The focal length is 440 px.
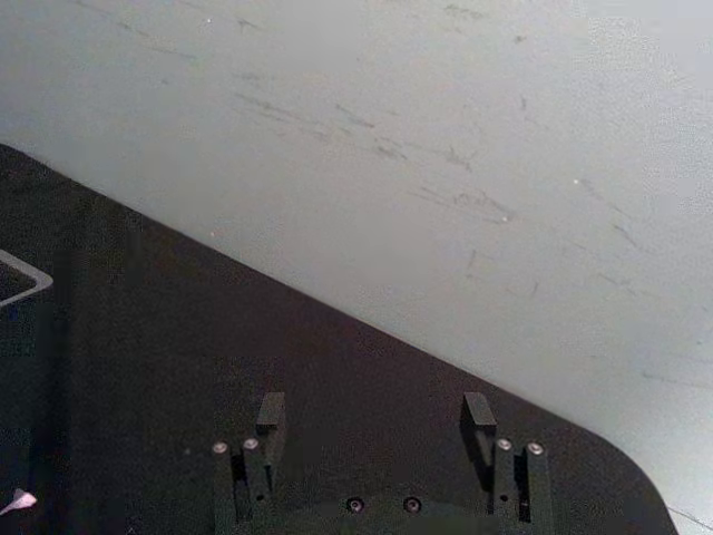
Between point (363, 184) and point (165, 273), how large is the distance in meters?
0.198

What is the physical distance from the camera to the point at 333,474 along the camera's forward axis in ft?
0.931

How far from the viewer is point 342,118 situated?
1.281 feet

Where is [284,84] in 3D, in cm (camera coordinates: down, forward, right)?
(-16.5, 39.4, -6.2)

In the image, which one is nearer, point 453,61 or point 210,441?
point 210,441

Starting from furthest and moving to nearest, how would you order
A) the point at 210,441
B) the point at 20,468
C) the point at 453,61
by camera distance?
the point at 453,61 → the point at 210,441 → the point at 20,468

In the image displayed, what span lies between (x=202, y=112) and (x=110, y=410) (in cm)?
28.8

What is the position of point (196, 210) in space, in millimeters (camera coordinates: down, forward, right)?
(-61, 467, -168)

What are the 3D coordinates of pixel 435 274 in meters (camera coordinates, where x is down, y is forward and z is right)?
(0.007, 0.420, 0.077)

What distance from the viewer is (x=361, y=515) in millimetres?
98

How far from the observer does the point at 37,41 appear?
0.445m

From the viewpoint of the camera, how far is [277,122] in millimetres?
408

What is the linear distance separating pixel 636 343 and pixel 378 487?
270 millimetres

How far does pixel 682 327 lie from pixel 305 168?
0.362 meters

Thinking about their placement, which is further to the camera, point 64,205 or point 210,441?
point 64,205

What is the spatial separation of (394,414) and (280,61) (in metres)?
0.318

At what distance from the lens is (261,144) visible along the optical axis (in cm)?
42.1

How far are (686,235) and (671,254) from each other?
18 millimetres

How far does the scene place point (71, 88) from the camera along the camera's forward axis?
0.454 meters

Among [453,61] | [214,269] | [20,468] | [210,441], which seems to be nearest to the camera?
[20,468]

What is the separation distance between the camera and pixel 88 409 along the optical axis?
0.847 ft

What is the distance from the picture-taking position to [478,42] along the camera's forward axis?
1.114 ft
